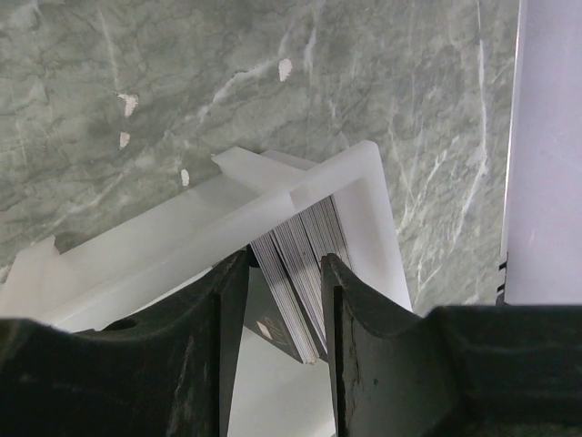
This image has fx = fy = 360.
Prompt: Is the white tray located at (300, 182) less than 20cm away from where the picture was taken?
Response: Yes.

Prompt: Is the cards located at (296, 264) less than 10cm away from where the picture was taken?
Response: No.

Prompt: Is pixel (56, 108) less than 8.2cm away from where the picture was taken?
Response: No.

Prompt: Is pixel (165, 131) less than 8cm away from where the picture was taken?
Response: No.

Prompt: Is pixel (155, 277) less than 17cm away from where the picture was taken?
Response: Yes.

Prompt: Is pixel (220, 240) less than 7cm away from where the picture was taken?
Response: No.

